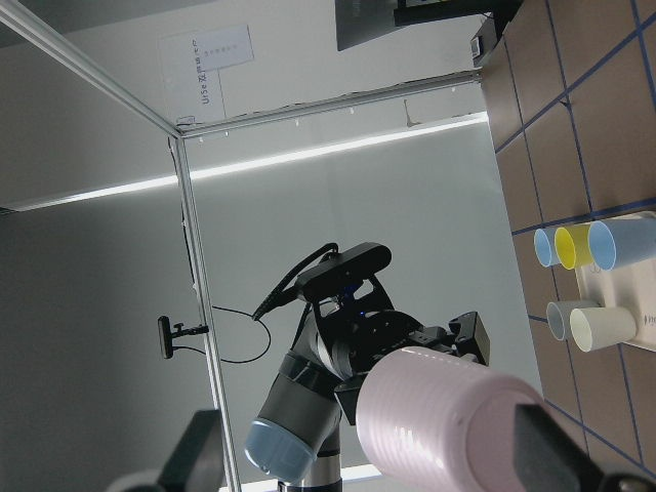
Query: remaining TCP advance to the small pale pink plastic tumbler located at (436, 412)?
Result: 6.7 cm
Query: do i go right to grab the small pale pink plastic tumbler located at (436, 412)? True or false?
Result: true
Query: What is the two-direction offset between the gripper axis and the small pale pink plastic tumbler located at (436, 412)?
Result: right 3.9 cm, down 3.0 cm
